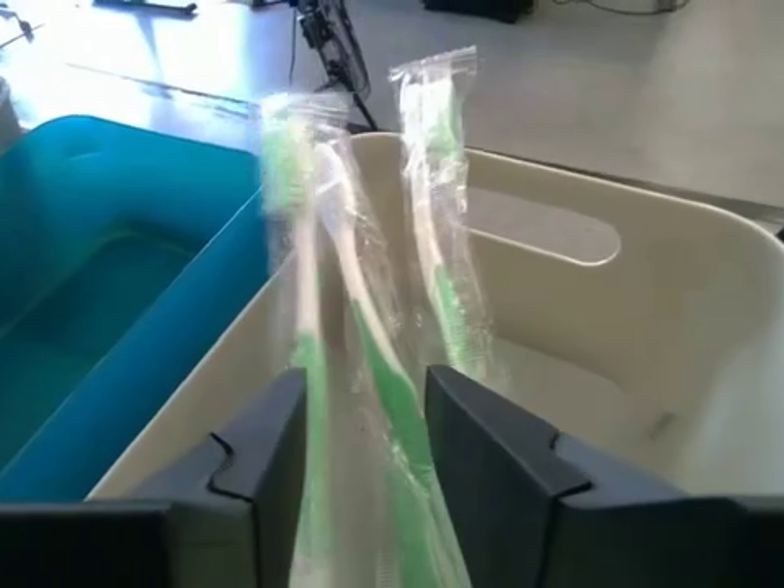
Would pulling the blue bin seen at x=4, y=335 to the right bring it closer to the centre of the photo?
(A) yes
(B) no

(A)

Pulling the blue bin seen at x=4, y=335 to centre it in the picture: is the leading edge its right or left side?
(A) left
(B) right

(B)

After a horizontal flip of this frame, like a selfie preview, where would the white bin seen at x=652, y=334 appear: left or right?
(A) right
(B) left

(B)

